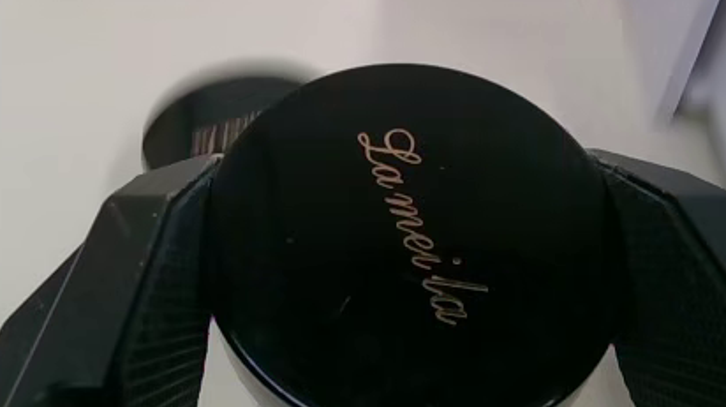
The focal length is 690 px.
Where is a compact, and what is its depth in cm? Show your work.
Position in the image: (416, 252)
Endpoints: (208, 270), (619, 270)
Size in the image = 619 - 208 = 411 px
Real size ≈ 4.7 cm
Depth = focal length × real size / size in the image = 690 × 4.7 / 411 = 7.9 cm
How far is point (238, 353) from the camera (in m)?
0.074
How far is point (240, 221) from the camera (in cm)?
8.1
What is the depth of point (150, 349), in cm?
6.3
